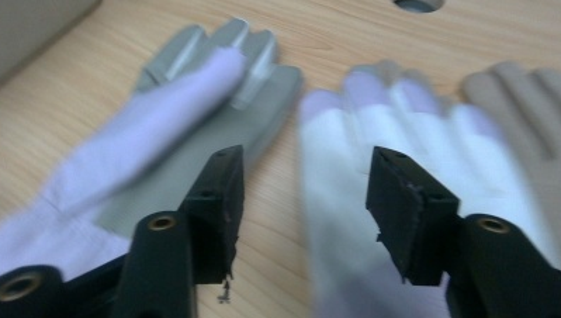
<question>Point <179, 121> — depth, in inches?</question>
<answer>6.7 inches</answer>
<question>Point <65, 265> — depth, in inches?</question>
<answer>5.6 inches</answer>
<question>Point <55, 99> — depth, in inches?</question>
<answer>9.4 inches</answer>
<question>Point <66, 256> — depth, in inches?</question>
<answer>5.7 inches</answer>
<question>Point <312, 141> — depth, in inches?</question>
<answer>6.3 inches</answer>
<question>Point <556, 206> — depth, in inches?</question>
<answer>6.6 inches</answer>
